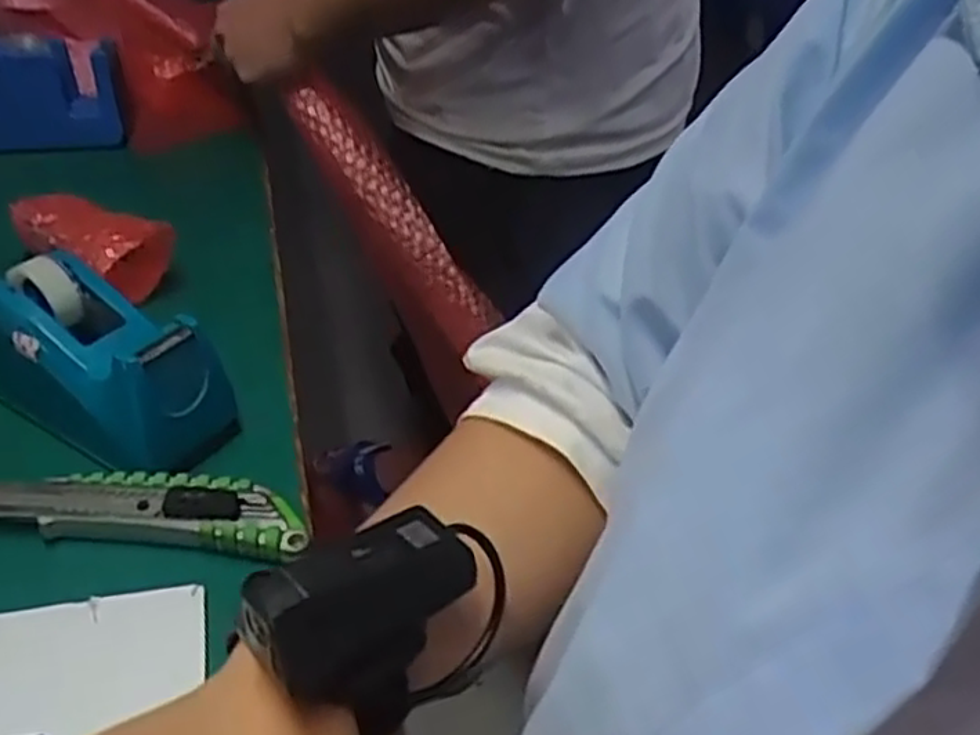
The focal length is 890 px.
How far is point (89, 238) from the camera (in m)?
0.553
